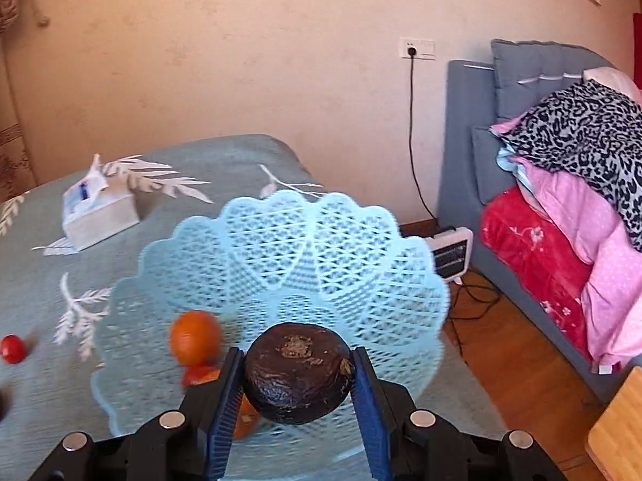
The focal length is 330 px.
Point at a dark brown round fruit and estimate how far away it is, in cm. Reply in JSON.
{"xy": [299, 372], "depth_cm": 10.5}
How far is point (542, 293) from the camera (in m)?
0.96
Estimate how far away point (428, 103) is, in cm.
121.7
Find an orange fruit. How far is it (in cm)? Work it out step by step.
Position in the image: (194, 338)
Edges: (195, 310), (195, 365)
Span in pixels = 365 - 310 = 55 px
True span ≈ 3.5 cm
Distance = focal length · true span / span in pixels = 330 · 3.5 / 55 = 21.0 cm
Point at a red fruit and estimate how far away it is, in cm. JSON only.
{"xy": [13, 350], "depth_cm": 21.6}
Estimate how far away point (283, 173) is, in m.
0.45
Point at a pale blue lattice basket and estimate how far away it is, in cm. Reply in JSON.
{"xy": [332, 262], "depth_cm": 25.3}
